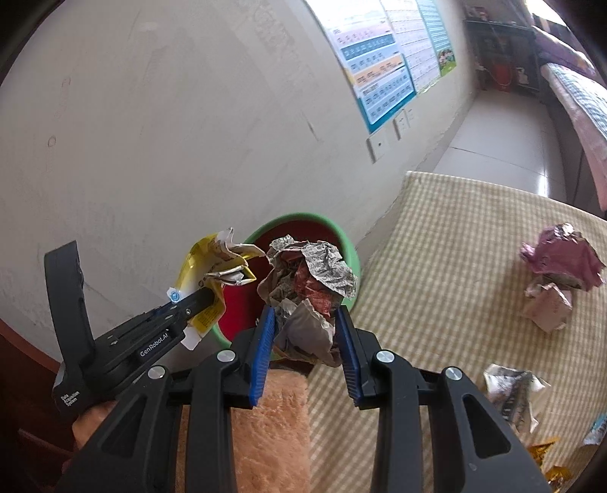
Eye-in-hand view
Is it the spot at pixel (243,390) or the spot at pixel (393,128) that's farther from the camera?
The spot at pixel (393,128)
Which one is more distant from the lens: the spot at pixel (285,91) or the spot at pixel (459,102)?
The spot at pixel (459,102)
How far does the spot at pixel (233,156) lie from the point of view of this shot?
About 0.43 meters
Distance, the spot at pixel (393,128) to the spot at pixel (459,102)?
About 0.94 meters
